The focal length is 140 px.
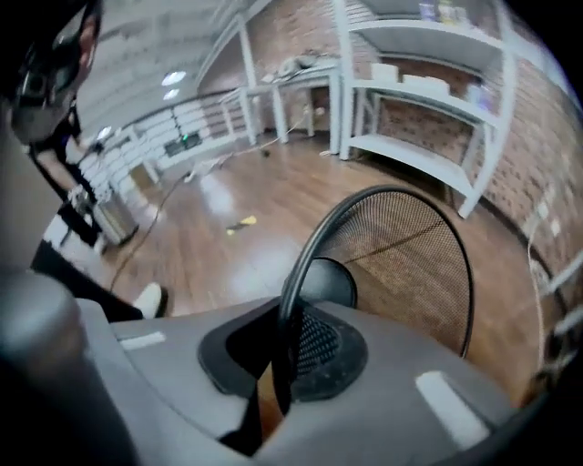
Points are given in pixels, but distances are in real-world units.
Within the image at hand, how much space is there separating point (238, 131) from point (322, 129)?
178.1 cm

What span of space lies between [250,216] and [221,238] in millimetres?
163

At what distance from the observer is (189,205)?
77.6cm

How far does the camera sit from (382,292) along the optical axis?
355mm

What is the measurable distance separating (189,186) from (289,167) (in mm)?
868

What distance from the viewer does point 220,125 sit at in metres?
2.021

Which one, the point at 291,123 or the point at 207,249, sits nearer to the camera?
the point at 207,249

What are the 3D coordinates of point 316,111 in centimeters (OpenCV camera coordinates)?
(30.3, -152.4, 139.2)

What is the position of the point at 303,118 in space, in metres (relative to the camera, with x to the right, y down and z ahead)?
(0.159, -1.595, 1.607)

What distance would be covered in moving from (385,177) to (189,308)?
1234 millimetres

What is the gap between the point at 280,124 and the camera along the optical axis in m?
1.346

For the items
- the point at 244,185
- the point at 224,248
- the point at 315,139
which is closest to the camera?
the point at 224,248

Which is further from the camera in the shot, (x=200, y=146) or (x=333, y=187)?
(x=200, y=146)

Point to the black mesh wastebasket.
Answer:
(410, 263)

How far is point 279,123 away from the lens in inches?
52.63

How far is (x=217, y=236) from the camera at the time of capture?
0.564 m

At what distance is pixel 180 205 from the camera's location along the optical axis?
2.614 ft

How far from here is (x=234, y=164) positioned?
3.827 feet
